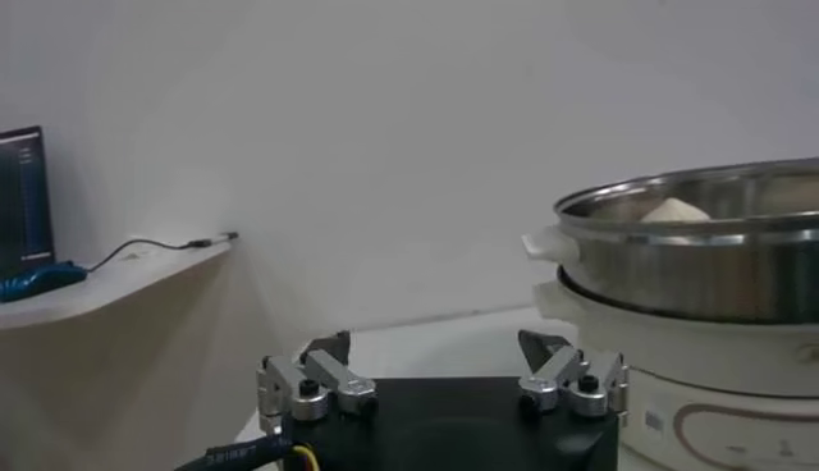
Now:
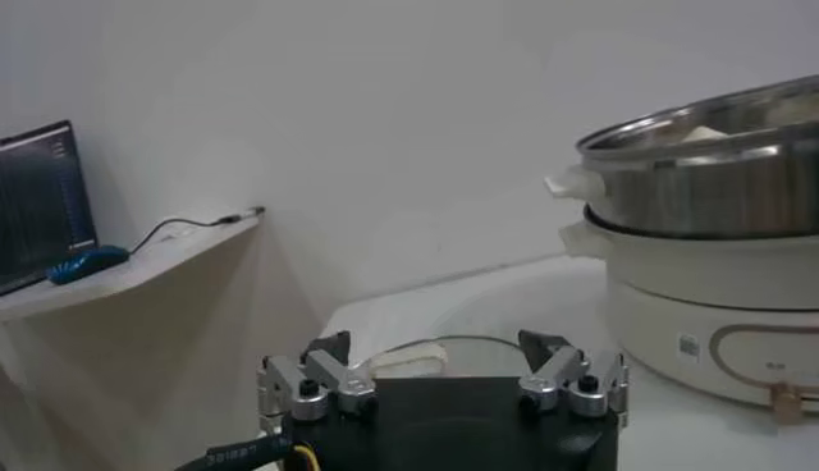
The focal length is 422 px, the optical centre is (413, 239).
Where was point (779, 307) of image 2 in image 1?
[742, 391]
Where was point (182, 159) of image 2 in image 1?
[157, 177]
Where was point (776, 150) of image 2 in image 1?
[742, 239]
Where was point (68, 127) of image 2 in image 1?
[38, 133]
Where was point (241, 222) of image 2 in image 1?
[211, 246]
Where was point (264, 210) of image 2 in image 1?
[237, 236]
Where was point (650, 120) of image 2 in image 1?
[626, 186]
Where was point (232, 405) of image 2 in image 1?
[181, 437]
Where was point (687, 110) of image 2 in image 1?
[660, 180]
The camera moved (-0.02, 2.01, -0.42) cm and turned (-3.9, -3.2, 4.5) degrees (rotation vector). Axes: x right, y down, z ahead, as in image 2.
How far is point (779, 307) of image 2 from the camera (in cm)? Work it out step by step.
Same point in image 1: (742, 391)
Lens distortion: small
With the camera's turn undone = (742, 391) rotated by (3.9, 3.2, -4.5) degrees = (785, 338)
Disparity in y = 338 - 307 = 31 px
Pixels from centre = 338 - 239 = 99 px
Depth = (focal length × move down - pixels from centre × move ahead) / disparity = (422 × 2.01 - 99 × (-0.42)) / 31 = (848.22 - (-41.58)) / 31 = 889.8 / 31 = 28.7 cm
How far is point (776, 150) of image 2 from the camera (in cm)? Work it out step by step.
Same point in image 1: (742, 239)
Lens distortion: small
With the camera's turn undone = (742, 239) rotated by (3.9, 3.2, -4.5) degrees = (781, 181)
Disparity in y = 181 - 150 = 31 px
Pixels from centre = 181 - 239 = -58 px
Depth = (focal length × move down - pixels from centre × move ahead) / disparity = (422 × 2.01 - (-58) × (-0.42)) / 31 = (848.22 - 24.36) / 31 = 823.86 / 31 = 26.6 cm
